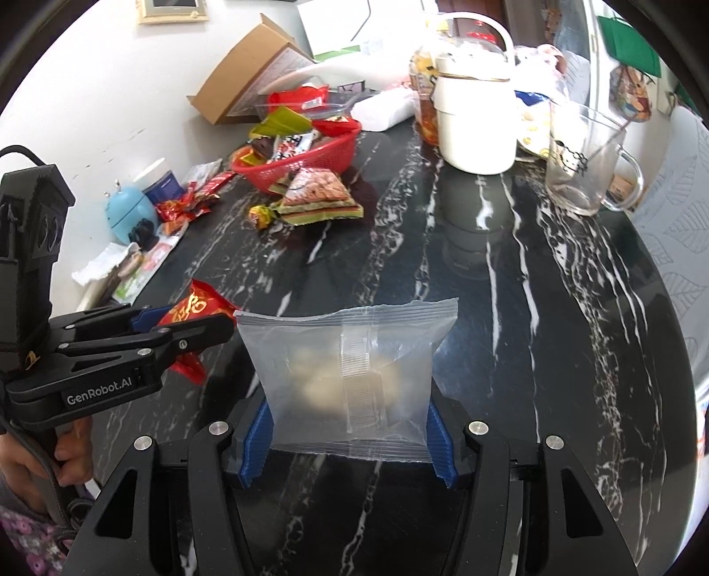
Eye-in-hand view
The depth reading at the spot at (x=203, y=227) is 34 centimeters.
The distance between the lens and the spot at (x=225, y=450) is 7 centimeters.
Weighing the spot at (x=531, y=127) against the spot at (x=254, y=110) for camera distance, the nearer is the spot at (x=531, y=127).
